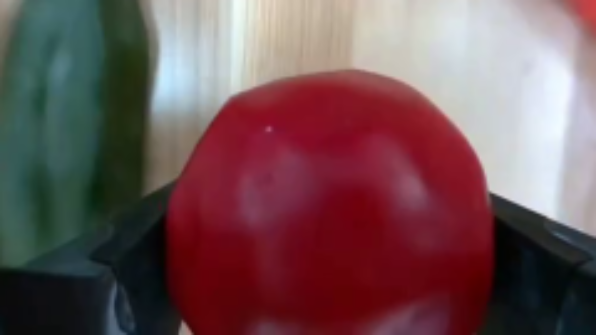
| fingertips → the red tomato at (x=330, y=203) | 0.047 metres. |
